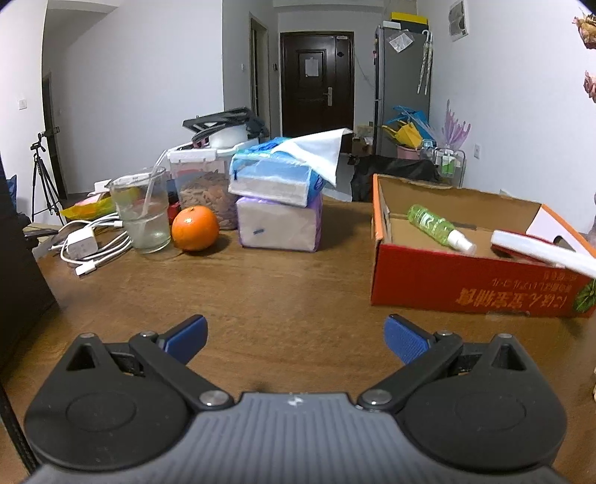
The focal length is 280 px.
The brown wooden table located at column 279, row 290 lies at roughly 28 cm from the camera.
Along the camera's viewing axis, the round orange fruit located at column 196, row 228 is 33 cm out.
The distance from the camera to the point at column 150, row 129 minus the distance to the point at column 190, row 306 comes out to 211 cm.
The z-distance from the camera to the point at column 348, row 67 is 361 cm.
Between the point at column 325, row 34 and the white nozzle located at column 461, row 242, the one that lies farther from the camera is the point at column 325, row 34.
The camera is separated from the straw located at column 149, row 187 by 32 cm.
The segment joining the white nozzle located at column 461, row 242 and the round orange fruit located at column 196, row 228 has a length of 34 cm.
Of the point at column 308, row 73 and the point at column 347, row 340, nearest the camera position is the point at column 347, row 340.
